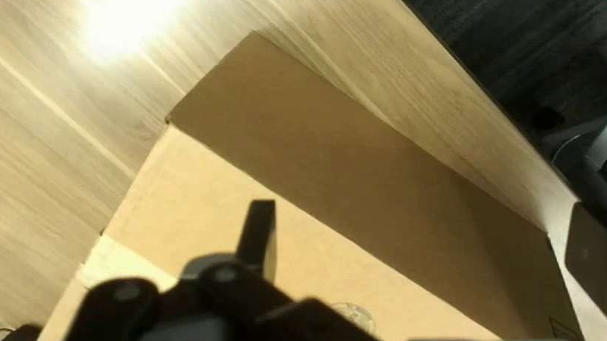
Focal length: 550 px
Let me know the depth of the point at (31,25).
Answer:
Roughly 71 centimetres.
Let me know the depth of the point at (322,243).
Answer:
Roughly 46 centimetres.
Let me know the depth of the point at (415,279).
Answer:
Roughly 46 centimetres.
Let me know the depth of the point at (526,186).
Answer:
Roughly 68 centimetres.
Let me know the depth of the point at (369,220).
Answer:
Roughly 49 centimetres.
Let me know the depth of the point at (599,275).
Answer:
Roughly 14 centimetres.
